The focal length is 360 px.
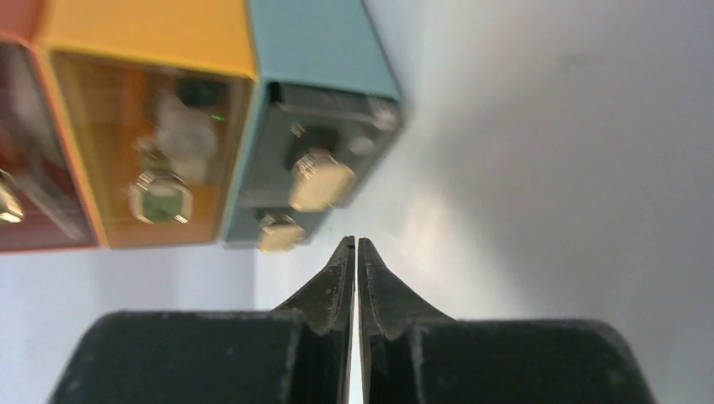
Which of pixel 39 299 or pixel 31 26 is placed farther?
pixel 39 299

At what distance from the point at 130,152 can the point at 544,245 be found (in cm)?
18.0

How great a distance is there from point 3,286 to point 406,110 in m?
0.55

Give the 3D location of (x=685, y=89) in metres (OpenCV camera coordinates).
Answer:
(0.075, -0.026, 0.083)

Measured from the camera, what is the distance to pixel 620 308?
95mm

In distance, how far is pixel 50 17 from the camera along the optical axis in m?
0.13

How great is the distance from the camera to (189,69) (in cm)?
14.4

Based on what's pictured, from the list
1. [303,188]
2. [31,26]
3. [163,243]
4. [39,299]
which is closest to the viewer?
[31,26]

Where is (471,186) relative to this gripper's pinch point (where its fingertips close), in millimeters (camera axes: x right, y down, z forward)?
(46, -23, -6)

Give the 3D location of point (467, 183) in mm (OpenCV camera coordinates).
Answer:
(43, -7, 146)

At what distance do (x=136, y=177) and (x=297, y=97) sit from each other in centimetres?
9.5

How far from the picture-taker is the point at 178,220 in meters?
0.21

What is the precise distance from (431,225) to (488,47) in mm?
77

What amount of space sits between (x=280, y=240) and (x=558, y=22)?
0.658 ft

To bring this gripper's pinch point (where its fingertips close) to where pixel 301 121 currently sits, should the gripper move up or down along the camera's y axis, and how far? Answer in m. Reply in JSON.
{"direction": "up", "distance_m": 0.054}

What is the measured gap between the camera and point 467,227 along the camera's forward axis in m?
0.15

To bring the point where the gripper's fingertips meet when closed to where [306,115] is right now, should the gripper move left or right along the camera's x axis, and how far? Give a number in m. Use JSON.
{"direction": "left", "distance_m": 0.022}

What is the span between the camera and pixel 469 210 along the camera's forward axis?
0.14 m

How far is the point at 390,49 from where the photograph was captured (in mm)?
197

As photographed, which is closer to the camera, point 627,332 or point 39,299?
point 627,332

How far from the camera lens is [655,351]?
8.8 centimetres

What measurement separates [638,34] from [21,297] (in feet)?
2.07

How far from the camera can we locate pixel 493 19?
0.438 ft

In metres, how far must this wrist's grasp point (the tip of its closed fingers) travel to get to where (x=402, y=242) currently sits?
0.04

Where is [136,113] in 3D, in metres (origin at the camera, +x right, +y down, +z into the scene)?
(-0.096, -0.038, 0.155)

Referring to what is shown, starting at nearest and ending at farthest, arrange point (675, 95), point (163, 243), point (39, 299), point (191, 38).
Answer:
point (675, 95), point (191, 38), point (163, 243), point (39, 299)

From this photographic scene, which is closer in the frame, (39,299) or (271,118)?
(271,118)
